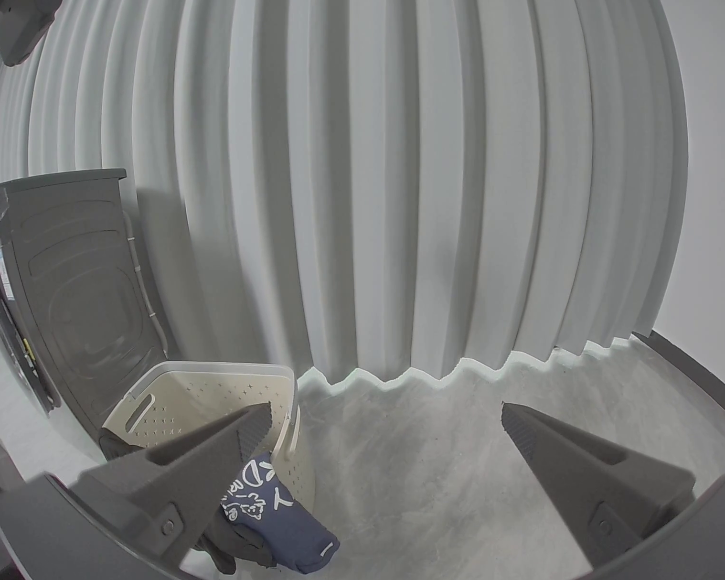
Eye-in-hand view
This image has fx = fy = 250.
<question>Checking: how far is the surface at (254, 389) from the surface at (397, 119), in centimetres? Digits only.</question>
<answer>77.0</answer>
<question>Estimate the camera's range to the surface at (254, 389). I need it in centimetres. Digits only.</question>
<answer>52.7</answer>
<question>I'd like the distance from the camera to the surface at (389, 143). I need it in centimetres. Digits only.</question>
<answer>60.3</answer>
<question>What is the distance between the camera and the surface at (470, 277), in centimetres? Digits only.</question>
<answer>78.1</answer>
